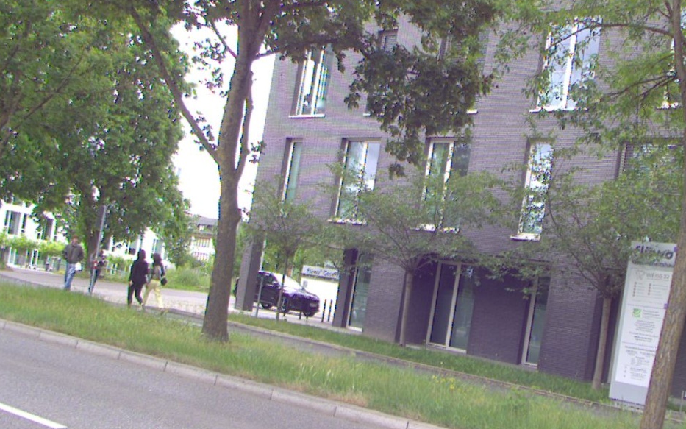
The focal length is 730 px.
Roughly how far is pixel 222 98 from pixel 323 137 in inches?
516

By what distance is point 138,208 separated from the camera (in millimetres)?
36746

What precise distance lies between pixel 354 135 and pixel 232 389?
1590 centimetres

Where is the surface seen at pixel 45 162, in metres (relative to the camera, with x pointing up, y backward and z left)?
(2.28, -37.53, 14.26)

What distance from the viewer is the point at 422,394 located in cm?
908

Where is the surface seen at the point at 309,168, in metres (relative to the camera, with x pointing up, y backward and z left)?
(1.49, -25.61, 1.09)

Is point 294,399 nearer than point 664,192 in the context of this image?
Yes

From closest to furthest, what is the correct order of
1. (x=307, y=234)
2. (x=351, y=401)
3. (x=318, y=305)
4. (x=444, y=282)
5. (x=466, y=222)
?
(x=351, y=401) < (x=466, y=222) < (x=307, y=234) < (x=444, y=282) < (x=318, y=305)

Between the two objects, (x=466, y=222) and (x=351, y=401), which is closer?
(x=351, y=401)

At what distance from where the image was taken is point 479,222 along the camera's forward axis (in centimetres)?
1778

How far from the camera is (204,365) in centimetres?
1004

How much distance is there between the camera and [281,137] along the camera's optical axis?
88.1 feet

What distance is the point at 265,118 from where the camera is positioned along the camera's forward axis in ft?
90.3

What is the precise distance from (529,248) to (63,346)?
375 inches

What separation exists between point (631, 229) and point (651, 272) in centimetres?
237

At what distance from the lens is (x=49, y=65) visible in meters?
18.0

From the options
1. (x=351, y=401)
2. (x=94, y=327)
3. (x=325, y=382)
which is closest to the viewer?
(x=351, y=401)

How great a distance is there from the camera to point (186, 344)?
11.6 m

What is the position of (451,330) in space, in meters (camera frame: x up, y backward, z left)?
(-3.49, -22.45, -3.44)

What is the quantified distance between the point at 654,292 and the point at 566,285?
2859 mm

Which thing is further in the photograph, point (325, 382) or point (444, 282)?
point (444, 282)

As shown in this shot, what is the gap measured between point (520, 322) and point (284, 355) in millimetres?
10773

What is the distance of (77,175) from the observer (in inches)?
1392
